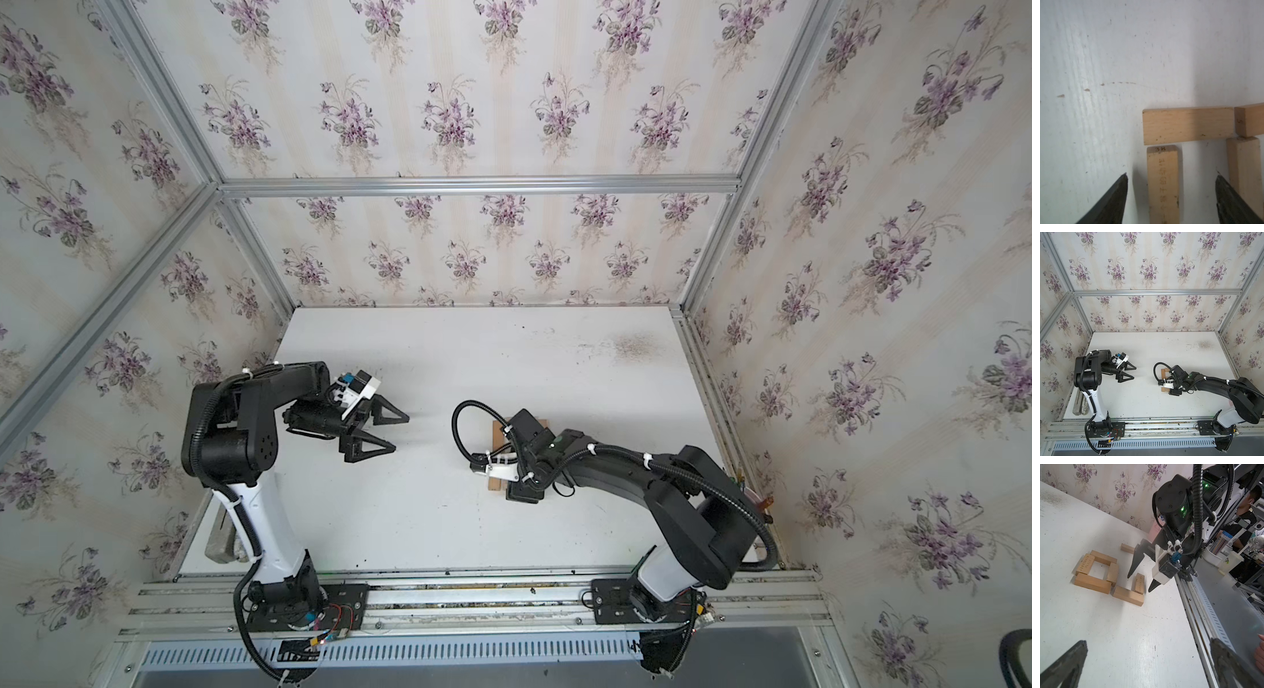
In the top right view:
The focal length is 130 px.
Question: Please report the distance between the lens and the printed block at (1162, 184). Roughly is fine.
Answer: roughly 10 cm

